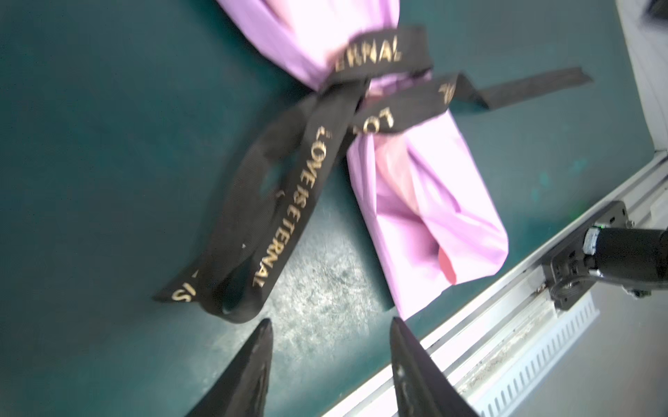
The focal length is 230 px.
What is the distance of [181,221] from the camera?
162 millimetres

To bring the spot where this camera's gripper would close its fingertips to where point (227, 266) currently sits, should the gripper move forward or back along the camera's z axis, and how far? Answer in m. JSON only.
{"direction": "forward", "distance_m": 0.072}

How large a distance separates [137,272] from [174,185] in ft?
0.19

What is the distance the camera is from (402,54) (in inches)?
6.07

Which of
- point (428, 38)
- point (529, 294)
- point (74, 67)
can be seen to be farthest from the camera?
point (529, 294)

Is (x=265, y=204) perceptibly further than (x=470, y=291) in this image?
No

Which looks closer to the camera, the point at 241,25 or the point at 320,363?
the point at 241,25

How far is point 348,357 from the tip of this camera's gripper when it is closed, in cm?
12.8

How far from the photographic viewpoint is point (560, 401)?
29.0cm

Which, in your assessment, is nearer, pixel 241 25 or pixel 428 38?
pixel 241 25

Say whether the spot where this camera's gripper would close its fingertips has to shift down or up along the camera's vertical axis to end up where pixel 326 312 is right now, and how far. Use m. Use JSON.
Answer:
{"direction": "down", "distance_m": 0.033}

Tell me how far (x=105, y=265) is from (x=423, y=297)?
0.23 meters

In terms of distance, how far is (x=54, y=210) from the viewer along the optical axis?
5.54 inches

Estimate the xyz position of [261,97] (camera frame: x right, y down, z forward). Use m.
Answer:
(-0.055, -0.079, 0.185)

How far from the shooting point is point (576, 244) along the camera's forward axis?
0.30 m

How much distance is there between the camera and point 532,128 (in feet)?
0.97

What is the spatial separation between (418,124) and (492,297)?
0.705ft

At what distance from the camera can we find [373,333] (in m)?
0.21

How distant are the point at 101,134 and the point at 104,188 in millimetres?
33

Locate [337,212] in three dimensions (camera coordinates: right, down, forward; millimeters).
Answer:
(6, 6, 202)

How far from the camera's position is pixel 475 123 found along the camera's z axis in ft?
0.86

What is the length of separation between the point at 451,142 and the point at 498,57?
18.1 centimetres

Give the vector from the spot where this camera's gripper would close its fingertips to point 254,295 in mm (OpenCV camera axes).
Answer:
(-54, 10, 74)

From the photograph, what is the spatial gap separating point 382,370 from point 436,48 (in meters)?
0.30

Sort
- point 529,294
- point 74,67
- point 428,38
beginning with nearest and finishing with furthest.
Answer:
point 74,67, point 428,38, point 529,294

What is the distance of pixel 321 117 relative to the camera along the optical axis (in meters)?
0.15

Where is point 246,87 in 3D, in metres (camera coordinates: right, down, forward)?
(-0.065, -0.085, 0.181)
